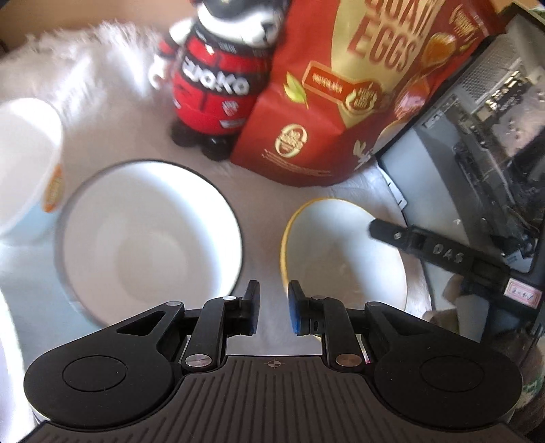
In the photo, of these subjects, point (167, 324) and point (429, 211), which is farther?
point (429, 211)

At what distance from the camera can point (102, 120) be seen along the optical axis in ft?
0.751

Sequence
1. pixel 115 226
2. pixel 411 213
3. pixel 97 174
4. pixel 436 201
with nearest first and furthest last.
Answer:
pixel 97 174 < pixel 115 226 < pixel 436 201 < pixel 411 213

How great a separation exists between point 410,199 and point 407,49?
23.1cm

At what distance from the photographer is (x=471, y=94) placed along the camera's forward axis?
0.260 m

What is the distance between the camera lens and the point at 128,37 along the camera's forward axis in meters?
0.205

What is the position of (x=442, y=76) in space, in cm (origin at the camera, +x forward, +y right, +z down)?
(24.7, 23.0, -20.2)

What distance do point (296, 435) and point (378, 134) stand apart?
30.9cm

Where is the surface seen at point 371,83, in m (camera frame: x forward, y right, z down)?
(0.192, 0.088, -0.126)

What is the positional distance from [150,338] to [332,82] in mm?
221

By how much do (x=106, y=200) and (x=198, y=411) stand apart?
18.5cm

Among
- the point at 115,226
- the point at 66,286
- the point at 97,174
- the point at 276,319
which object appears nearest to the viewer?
the point at 66,286

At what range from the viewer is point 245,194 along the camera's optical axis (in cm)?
29.7

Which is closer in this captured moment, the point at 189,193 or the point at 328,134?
the point at 189,193

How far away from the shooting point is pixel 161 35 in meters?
0.224

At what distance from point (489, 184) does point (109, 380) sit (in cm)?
43.0

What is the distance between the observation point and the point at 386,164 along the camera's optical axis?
1.281ft

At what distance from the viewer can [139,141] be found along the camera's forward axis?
0.846ft

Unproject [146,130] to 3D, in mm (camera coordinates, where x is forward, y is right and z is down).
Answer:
(266, -155, -114)

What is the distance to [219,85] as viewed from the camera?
0.654 feet

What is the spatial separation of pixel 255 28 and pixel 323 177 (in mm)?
209

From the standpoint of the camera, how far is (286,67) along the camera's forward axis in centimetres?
19.4

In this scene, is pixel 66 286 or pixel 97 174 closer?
pixel 66 286
